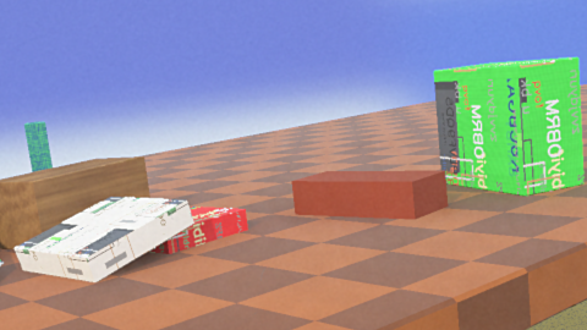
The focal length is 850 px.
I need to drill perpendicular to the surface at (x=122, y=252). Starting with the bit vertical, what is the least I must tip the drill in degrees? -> 90°
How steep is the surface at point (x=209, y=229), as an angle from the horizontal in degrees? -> 90°
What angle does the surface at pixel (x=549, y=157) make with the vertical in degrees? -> 0°
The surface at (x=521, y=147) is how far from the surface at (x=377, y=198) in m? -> 0.103 m
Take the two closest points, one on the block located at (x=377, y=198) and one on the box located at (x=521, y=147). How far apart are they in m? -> 0.050 m
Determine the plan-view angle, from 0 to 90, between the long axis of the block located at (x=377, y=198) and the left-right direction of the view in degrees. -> 40°
